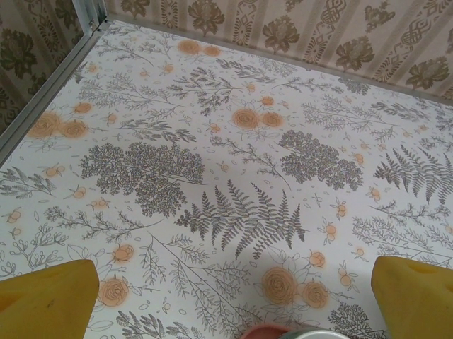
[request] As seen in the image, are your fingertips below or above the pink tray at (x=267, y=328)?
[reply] above
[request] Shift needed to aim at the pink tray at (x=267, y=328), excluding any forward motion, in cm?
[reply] right: 3.7 centimetres, down: 19.1 centimetres
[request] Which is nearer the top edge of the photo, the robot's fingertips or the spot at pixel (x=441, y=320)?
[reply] the robot's fingertips
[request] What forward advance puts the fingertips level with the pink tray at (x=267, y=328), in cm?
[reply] approx. 10.8 centimetres
